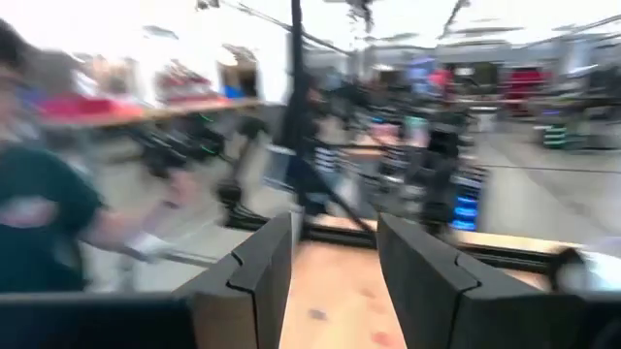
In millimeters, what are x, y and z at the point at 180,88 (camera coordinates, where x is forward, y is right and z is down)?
(3958, -1610, -1059)

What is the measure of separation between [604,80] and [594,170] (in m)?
1.424

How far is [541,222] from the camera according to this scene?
110.16 inches

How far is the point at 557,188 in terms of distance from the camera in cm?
359.1

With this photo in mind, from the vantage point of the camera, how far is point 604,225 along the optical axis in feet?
8.891

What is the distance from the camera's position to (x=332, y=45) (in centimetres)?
445.6

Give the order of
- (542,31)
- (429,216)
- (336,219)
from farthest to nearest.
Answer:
1. (542,31)
2. (336,219)
3. (429,216)

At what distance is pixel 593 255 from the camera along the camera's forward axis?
0.491 metres

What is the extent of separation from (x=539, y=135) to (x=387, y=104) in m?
3.411

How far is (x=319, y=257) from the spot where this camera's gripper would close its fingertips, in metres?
0.732

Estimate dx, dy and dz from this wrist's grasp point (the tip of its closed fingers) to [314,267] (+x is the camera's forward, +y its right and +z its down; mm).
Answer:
(664, 4, 212)

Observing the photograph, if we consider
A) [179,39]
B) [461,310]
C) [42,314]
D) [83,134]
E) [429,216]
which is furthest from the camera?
[179,39]

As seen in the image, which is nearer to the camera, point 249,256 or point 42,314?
point 42,314

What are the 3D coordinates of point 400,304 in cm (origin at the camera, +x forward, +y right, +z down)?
(8.8, 2.6, 3.7)

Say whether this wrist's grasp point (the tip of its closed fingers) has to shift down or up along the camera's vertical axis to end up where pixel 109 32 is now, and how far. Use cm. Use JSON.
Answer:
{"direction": "up", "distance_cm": 157.4}

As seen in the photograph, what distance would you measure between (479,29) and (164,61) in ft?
14.160

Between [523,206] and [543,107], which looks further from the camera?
[543,107]

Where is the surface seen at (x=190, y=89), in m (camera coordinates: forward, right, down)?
(4.019, -1.509, -1.062)

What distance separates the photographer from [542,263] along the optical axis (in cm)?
73.7

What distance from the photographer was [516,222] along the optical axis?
281.1 centimetres

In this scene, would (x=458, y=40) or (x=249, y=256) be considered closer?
(x=249, y=256)

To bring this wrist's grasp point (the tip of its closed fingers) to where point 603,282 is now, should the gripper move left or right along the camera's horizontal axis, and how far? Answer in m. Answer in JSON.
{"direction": "right", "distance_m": 0.426}

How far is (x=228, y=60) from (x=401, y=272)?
14.618 ft

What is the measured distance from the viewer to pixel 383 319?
0.594m

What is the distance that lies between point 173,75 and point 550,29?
5.170 meters

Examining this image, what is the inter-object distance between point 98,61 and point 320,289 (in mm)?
3740

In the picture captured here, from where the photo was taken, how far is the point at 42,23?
3.162 m
